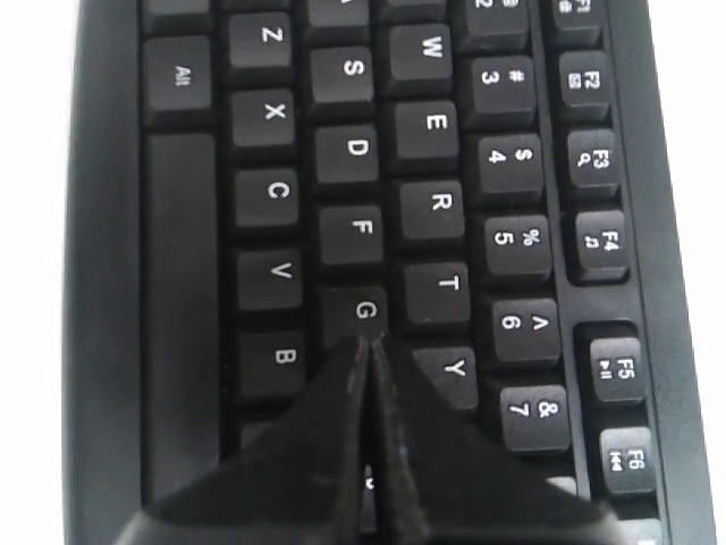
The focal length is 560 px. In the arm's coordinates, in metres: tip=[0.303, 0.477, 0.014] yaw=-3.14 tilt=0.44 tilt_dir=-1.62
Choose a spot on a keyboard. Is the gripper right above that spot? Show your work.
Keyboard: pixel (303, 175)
Going straight down, the gripper lands at: (368, 402)
Gap right in the image ≈ -0.016 m
Gap up in the image ≈ 0.052 m
Image right, in the arm's axes = (cos(yaw), sin(yaw)) = (cos(-3.14), sin(-3.14)) = (-1.000, -0.002)
Image up, in the arm's axes = (-sin(yaw), cos(yaw)) = (0.002, -1.000)
Move = gap right × image right + gap up × image up = -0.016 × (-1.000, -0.002) + 0.052 × (0.002, -1.000) = (0.016, -0.052) m
Target = tip + move = (0.303, 0.477) + (0.016, -0.052) = (0.319, 0.425) m
Length of the move = √(0.016² + (-0.052)²) = 0.054 m
Lined up (within 0.02 m)? 0.054 ≥ 0.02, so no
